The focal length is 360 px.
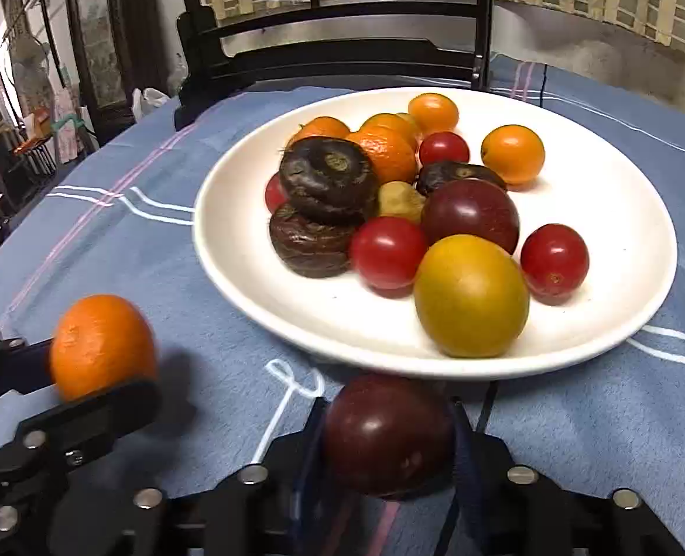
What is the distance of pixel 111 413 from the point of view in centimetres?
8.9

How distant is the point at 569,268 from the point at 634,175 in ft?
0.367

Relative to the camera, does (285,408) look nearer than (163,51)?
Yes

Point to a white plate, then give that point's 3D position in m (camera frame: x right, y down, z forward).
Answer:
[621, 198], at (0.158, -0.052, 0.160)

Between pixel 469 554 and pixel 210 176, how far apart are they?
21.0cm

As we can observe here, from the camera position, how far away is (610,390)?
0.356 feet

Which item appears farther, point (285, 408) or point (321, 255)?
point (321, 255)

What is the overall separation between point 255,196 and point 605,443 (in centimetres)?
21.3

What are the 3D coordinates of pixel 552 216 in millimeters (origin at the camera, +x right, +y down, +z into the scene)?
(115, -37, 175)

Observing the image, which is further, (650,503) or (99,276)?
(99,276)

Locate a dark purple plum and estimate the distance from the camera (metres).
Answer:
(390, 435), 0.088 metres

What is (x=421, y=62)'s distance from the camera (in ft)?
0.995

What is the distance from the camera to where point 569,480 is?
9.0 cm

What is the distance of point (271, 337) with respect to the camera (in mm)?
151

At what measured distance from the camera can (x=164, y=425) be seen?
0.423 feet

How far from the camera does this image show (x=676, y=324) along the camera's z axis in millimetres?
119

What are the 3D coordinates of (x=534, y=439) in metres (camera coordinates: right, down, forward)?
(0.066, 0.056, 0.104)

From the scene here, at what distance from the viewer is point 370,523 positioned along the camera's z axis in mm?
95

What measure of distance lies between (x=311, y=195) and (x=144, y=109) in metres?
1.210
